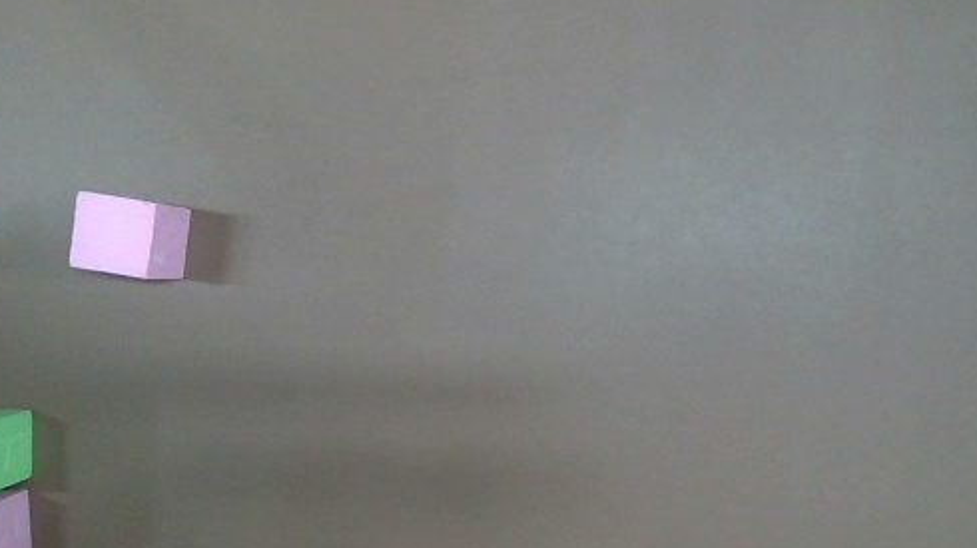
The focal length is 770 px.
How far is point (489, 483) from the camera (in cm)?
65.1
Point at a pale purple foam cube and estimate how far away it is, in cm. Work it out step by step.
Location: (126, 238)
Endpoints: (124, 276), (136, 199)
Size in the image = √((136 - 124)² + (276 - 199)²) = 78 px
Physical size ≈ 6.0 cm
Distance = focal length × physical size / size in the image = 770 × 6.0 / 78 = 59.2 cm
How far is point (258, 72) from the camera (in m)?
0.646
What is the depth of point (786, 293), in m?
0.636
